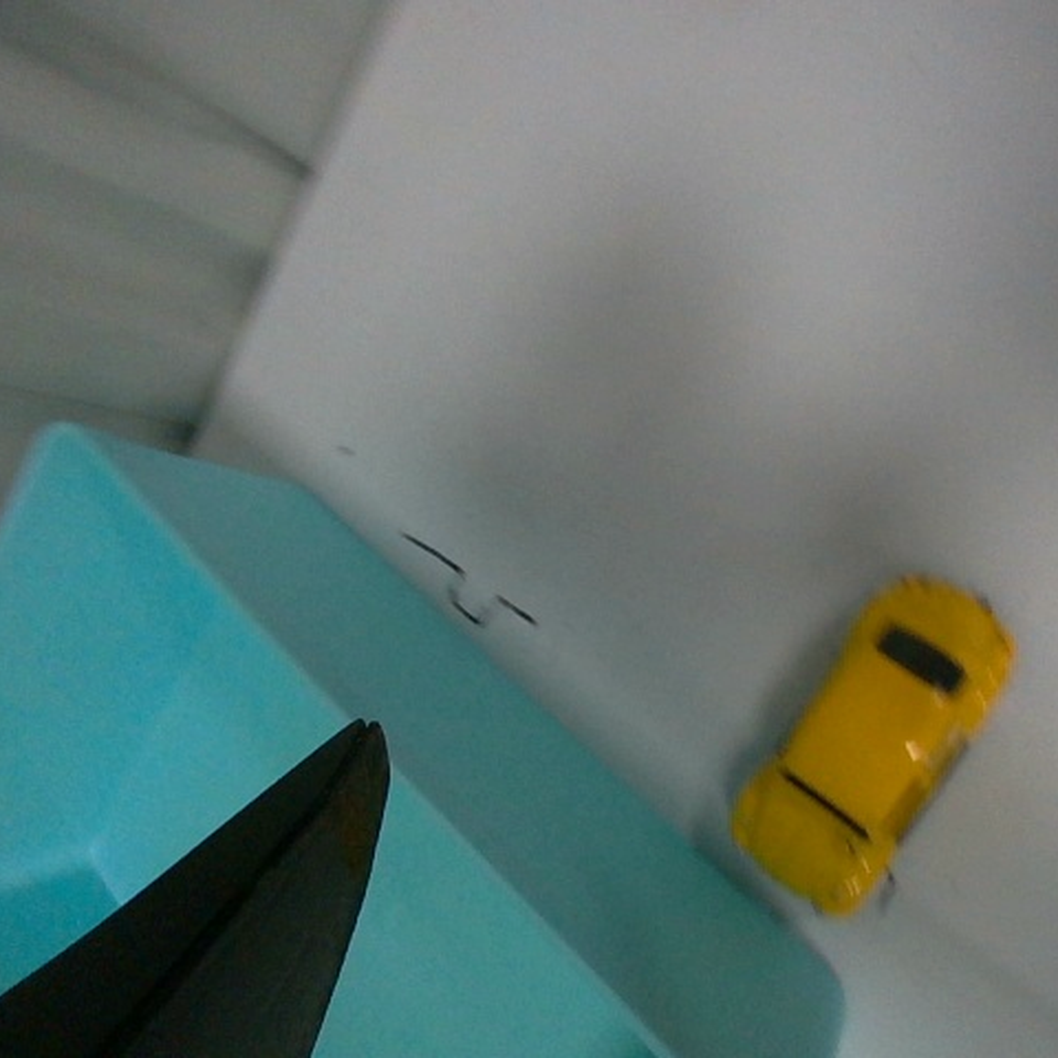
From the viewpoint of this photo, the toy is 9 in away.
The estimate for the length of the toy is 4 in.
